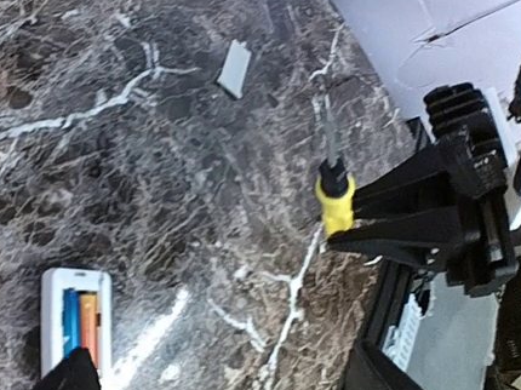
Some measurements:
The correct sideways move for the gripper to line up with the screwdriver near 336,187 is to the right.
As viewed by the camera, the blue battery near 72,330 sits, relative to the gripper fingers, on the left.
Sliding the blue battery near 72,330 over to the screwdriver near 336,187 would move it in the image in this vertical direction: up.
